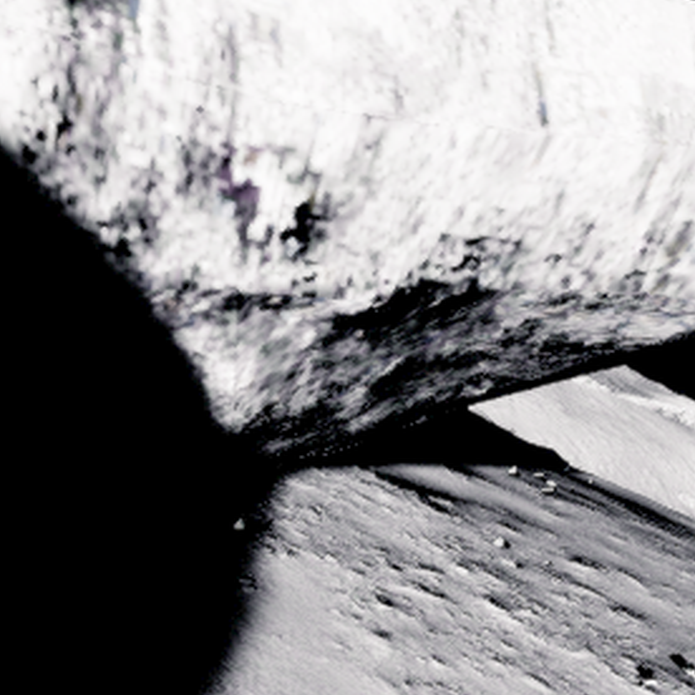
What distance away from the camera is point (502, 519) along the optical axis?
4.31 metres

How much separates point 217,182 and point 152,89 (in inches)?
12.8

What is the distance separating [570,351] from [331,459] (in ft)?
4.48

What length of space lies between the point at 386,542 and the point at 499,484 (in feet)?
6.87

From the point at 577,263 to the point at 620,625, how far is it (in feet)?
4.70

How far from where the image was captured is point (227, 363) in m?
2.90

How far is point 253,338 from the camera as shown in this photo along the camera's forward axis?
113 inches

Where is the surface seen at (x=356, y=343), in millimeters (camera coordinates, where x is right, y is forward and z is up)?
(13, 3065, -6)

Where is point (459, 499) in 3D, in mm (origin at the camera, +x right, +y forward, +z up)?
(575, 4422, -839)

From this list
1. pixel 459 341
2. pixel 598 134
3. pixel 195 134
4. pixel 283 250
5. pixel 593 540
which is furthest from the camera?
pixel 593 540

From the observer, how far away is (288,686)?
1992 millimetres

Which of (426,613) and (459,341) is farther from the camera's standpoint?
(459,341)

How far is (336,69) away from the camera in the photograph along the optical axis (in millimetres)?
2586

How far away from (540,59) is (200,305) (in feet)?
4.31

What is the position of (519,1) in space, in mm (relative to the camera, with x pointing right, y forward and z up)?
(509, 2976, 1070)

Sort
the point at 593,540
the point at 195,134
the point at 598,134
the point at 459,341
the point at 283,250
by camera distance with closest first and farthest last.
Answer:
the point at 195,134 < the point at 283,250 < the point at 598,134 < the point at 459,341 < the point at 593,540

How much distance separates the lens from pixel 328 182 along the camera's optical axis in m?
2.62

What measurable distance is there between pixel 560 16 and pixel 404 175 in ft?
2.59

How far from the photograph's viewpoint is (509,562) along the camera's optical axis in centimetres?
332

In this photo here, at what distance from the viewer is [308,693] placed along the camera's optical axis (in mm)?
1993

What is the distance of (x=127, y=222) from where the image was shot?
8.09 feet

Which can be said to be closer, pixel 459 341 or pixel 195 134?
pixel 195 134
